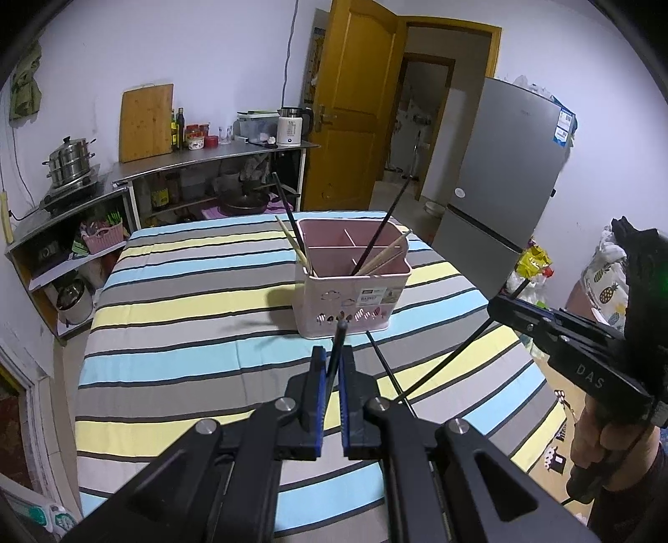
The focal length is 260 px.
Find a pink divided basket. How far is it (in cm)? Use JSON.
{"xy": [358, 293], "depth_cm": 32.8}
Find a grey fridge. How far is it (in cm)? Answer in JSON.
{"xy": [513, 161], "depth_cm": 86.3}
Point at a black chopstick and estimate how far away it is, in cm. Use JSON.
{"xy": [365, 255], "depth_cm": 31.7}
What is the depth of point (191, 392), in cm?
26.4
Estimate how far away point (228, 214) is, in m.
1.387
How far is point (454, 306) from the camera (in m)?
0.452
